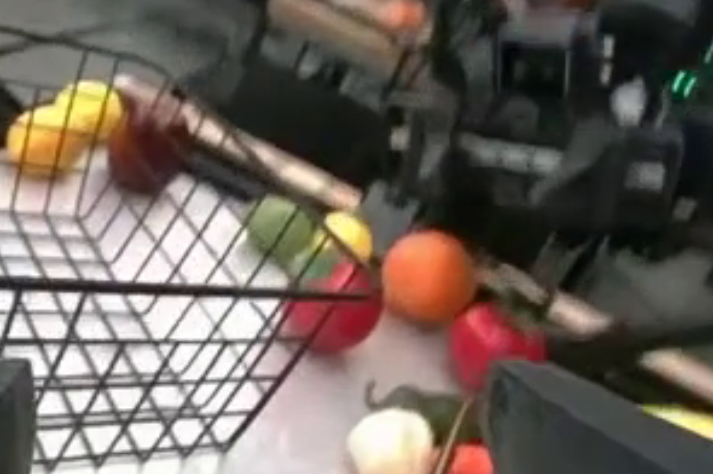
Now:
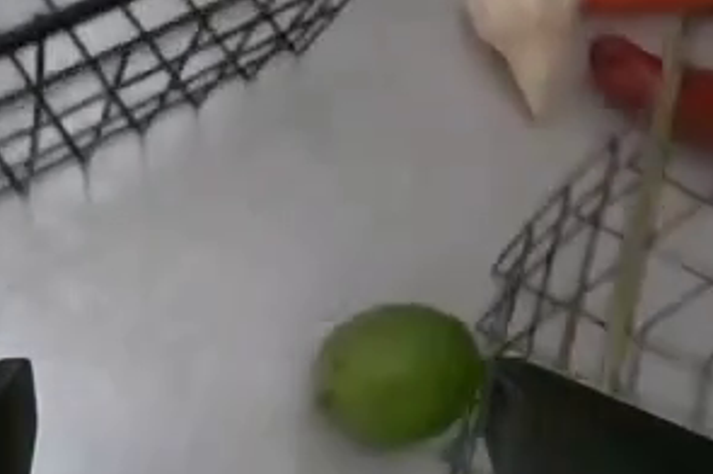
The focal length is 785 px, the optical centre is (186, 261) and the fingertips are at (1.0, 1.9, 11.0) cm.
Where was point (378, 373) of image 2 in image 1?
out of view
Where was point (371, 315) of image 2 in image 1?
out of view
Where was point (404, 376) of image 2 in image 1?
out of view
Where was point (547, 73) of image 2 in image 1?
out of view
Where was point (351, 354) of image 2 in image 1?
out of view
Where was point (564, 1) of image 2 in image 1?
[418, 455]
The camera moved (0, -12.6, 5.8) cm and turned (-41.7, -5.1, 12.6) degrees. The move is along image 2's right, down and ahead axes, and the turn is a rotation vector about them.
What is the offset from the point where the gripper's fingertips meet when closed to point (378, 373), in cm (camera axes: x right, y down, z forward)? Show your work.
Match in image 1: out of view, so can't triangulate
Depth by eye: about 23.3 cm
Right of the camera = (x - centre x) * depth / focal length = (378 - 186) * 23.3 / 785 = 5.7 cm
Down from the camera = (y - centre y) * depth / focal length = (373 - 261) * 23.3 / 785 = 3.3 cm
From the fingertips = (right, down, depth) - fingertips = (5.7, 3.3, 23.3) - (1.0, 1.9, 11.0) = (4.7, 1.4, 12.3) cm
If I closed now, would that point be between the fingertips? no
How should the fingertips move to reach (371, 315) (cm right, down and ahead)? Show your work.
Match in image 1: out of view, so can't triangulate
Depth by eye: about 24.9 cm
Right of the camera = (x - centre x) * depth / focal length = (371 - 186) * 24.9 / 785 = 5.9 cm
Down from the camera = (y - centre y) * depth / focal length = (315 - 261) * 24.9 / 785 = 1.7 cm
From the fingertips = (right, down, depth) - fingertips = (5.9, 1.7, 24.9) - (1.0, 1.9, 11.0) = (4.9, -0.2, 13.9) cm
If I closed now, would that point be between the fingertips? no
